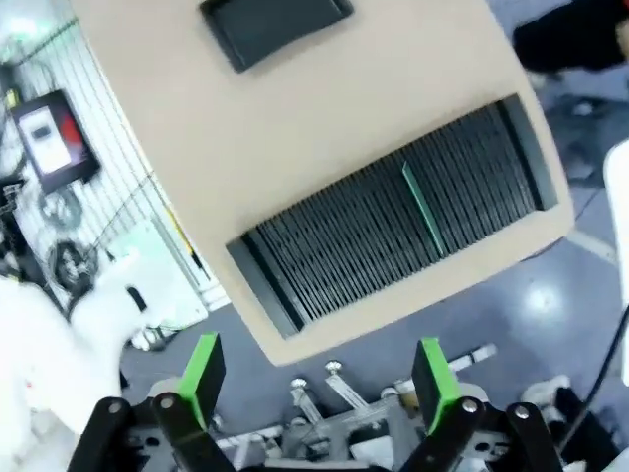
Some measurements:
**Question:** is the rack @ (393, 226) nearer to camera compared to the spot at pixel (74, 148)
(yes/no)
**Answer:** Yes.

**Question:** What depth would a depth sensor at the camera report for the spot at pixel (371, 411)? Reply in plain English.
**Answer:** The spot at pixel (371, 411) is at a depth of 151.9 centimeters.

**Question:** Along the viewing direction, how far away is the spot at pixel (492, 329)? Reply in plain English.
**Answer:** Looking through the camera, the spot at pixel (492, 329) is about 151.5 centimeters away.

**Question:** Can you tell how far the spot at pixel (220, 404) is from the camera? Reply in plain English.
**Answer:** The range from the camera to the spot at pixel (220, 404) is 177.7 centimeters.

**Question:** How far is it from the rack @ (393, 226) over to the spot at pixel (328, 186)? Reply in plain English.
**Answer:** Between the rack @ (393, 226) and the spot at pixel (328, 186), the distance is 11.0 centimeters.

